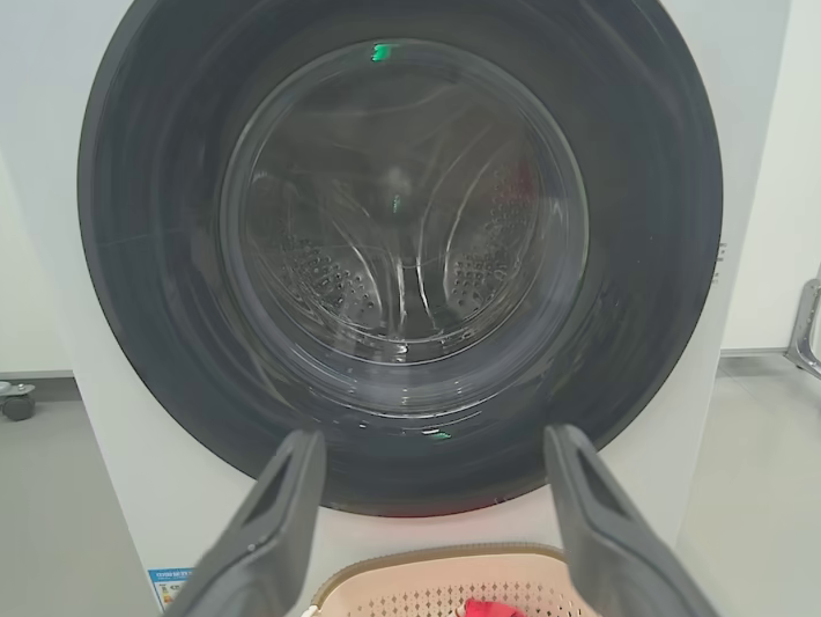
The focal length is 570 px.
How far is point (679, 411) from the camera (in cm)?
50.6
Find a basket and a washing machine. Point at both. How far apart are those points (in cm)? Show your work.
Basket: pixel (391, 593), depth ~ 53.9 cm
Washing machine: pixel (381, 149), depth ~ 43.3 cm
Offset in the image plane ~ 38.4 cm
Depth offset = 53.9 - 43.3 = 10.6 cm
Straight-line distance = sqrt(offset in the image plane**2 + depth offset**2) = sqrt(38.4**2 + 10.6**2) = 39.8 cm
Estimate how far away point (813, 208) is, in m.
0.992
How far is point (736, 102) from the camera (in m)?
0.398
